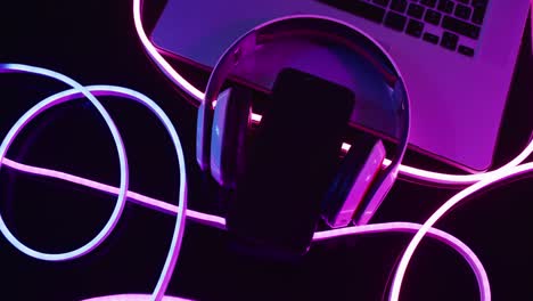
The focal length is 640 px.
The camera is separated from the smartphone by forty-nine centimetres.
The z-distance from the camera to the headphone headband is fifty-nine centimetres.
From the lens, the headphones are about forty-nine centimetres away.
In camera coordinates, the point at [211, 210] has a depth of fifty-six centimetres.
Of the headphone ear cup at [230, 135] and the keyboard key at [460, 27], the camera is farther from the keyboard key.
The smartphone at [288, 167] and the headphones at [237, 118] sit about six centimetres from each other.
The photo places the point at [458, 107] at a depth of fifty-eight centimetres.
The camera sees the point at [85, 251] at a depth of fifty-three centimetres.
